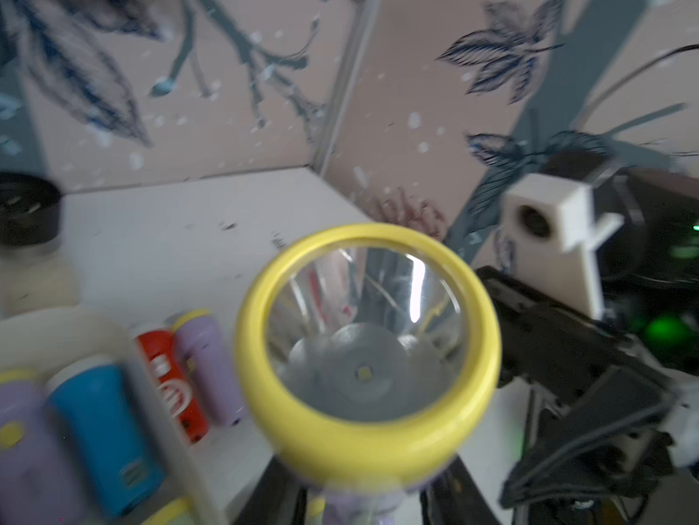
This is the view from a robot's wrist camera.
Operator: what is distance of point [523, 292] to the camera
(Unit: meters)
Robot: around 0.196 meters
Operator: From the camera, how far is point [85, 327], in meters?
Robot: around 0.268 meters
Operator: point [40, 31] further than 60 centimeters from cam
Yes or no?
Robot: no
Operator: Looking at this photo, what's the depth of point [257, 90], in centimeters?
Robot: around 62.8 centimeters
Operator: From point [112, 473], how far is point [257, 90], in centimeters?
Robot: around 63.0 centimeters
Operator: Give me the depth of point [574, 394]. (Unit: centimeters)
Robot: around 16.4 centimeters
